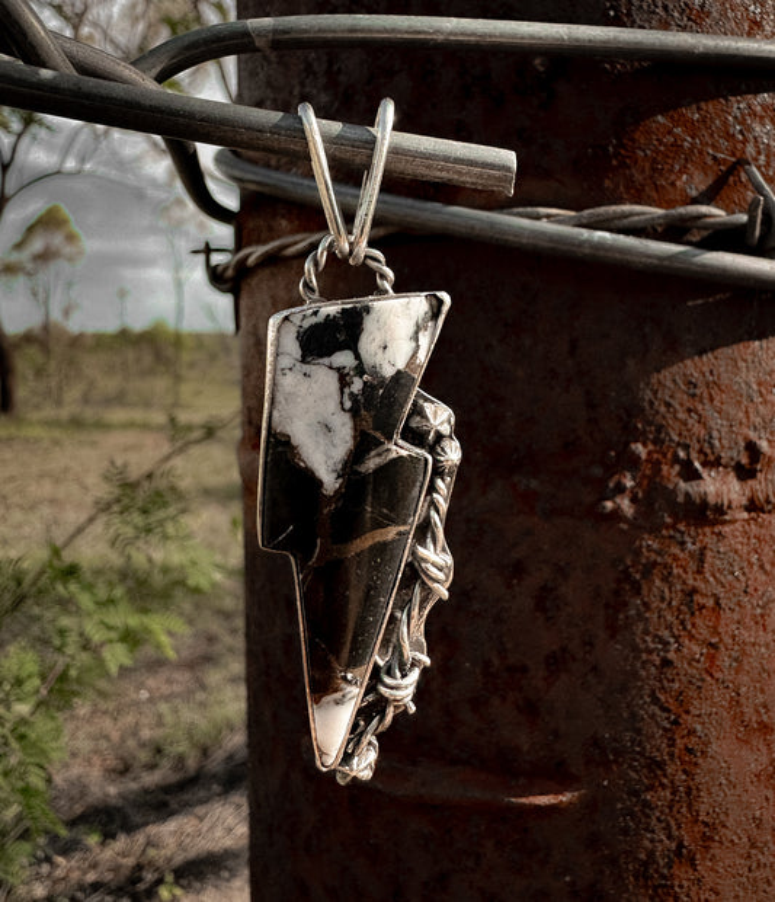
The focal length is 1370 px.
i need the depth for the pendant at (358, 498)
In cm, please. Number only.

15.3

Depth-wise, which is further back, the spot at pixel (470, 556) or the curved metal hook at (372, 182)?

spot at pixel (470, 556)

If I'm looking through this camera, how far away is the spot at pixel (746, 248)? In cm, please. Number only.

17.2

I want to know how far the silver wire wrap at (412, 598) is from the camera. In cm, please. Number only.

15.8

